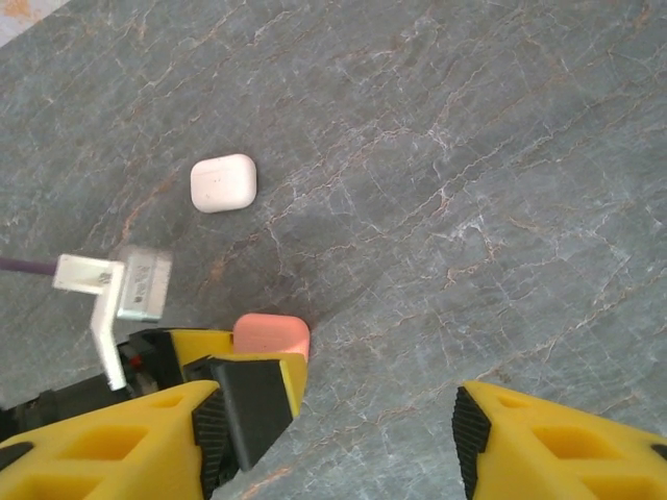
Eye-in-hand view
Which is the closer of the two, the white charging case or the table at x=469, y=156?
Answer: Between the table and the white charging case, the nearer to the camera turns out to be the table.
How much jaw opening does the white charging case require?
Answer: The breadth of the white charging case is about 2.3 inches.
